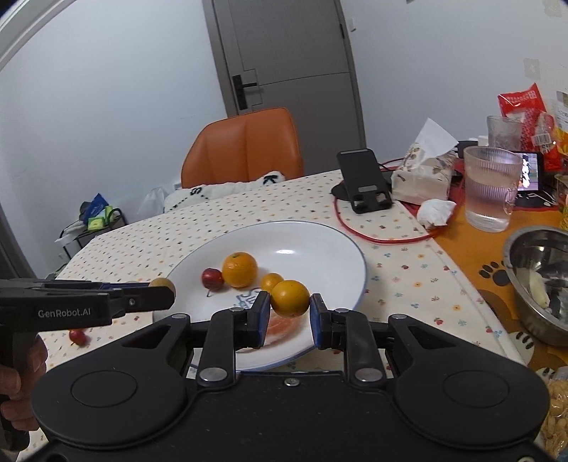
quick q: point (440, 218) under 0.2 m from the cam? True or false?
false
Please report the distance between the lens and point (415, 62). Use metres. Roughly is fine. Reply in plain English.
The z-distance from the camera to point (415, 62) is 0.9 m.
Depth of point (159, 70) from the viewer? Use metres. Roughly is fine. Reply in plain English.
Point (159, 70) appears at a camera distance of 1.4 m.
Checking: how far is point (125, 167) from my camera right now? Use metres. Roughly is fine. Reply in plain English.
By my estimate, point (125, 167) is 1.6 m from the camera.
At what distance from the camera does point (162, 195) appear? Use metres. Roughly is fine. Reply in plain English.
Point (162, 195) is at a depth of 1.6 m.
